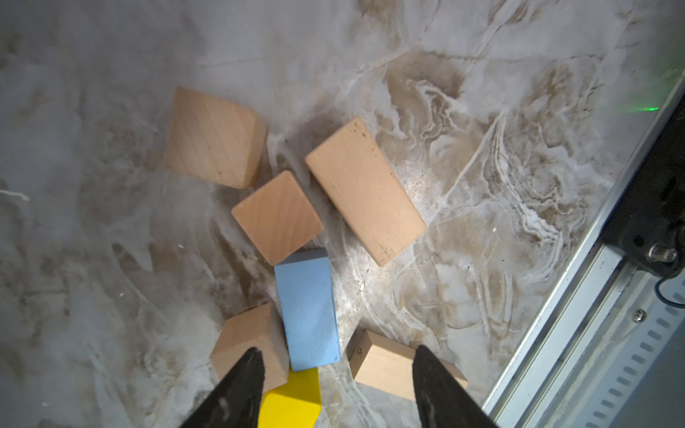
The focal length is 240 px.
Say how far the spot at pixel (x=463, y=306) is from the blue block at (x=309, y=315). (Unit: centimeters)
About 10.7 centimeters apart.
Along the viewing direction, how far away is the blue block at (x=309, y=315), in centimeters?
That's 13.0 centimeters.
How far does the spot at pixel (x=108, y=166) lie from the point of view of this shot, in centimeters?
I'd say 11.5 centimeters.
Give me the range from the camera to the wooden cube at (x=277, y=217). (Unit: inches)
About 4.1 inches from the camera.
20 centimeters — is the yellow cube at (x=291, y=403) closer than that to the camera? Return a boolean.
true
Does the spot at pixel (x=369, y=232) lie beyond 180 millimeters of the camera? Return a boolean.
false
